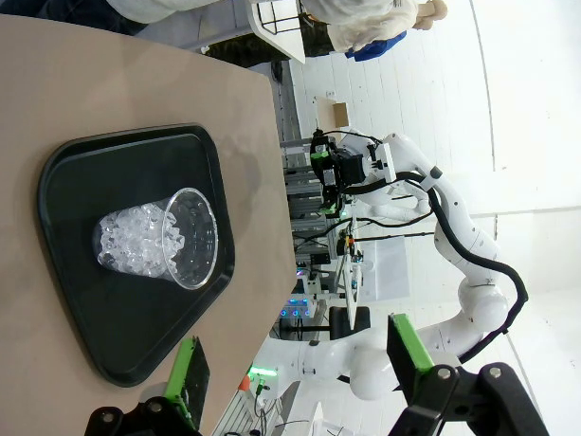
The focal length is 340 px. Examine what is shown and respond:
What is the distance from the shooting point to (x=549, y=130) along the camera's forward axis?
3226 millimetres

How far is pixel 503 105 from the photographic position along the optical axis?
3383 mm

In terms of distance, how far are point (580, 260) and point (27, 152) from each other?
17.351ft

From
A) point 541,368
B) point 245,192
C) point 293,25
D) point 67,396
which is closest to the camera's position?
point 67,396

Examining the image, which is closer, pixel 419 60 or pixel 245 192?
pixel 245 192

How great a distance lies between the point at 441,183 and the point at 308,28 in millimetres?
1736

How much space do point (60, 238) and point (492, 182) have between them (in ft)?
14.370

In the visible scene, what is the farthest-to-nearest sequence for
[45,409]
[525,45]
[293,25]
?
1. [525,45]
2. [293,25]
3. [45,409]

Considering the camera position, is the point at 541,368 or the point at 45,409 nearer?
the point at 45,409

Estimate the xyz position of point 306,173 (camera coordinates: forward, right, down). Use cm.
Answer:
(304.9, 14.4, -39.6)

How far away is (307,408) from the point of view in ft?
9.653

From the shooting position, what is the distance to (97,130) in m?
0.319

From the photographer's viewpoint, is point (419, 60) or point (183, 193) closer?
point (183, 193)

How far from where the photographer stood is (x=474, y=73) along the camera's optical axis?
3.403 m

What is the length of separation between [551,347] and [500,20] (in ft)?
12.301

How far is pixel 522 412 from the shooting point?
7.9 cm

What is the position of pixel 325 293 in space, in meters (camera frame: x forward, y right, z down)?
(3.334, 0.349, 0.748)

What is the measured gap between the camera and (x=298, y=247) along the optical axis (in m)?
2.851

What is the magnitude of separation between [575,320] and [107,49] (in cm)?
463.7

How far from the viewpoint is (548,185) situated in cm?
342.1

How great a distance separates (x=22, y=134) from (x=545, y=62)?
465.6 centimetres

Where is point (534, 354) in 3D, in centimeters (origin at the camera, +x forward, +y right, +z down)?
(268.3, 250.8, 137.6)

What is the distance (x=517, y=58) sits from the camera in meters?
3.120
